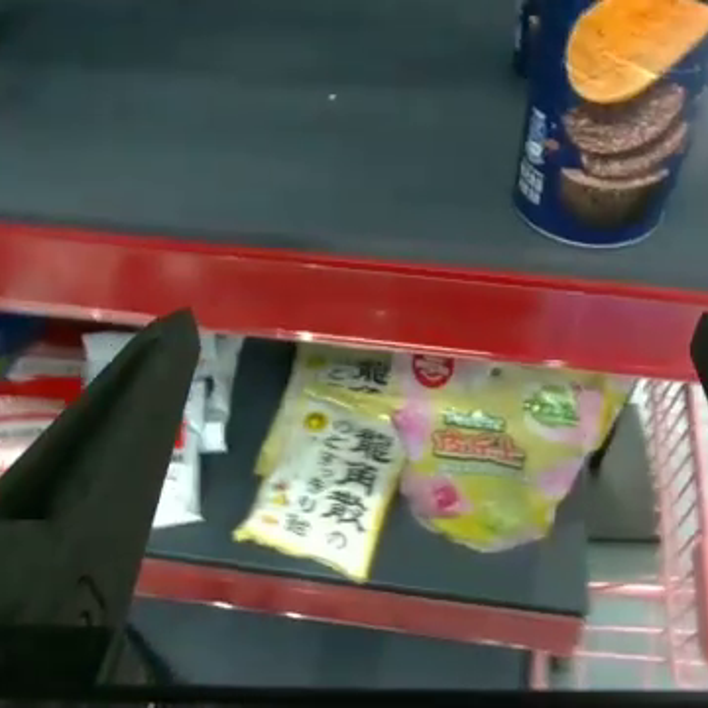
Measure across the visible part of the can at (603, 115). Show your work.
Real span ≈ 5.8 cm
Edge pixels: (528, 107), (690, 126)
Span in pixels = √((690 - 528)² + (126 - 107)²) = 163 px
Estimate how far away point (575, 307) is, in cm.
26.6
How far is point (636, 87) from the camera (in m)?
0.216
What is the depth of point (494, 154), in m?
0.314
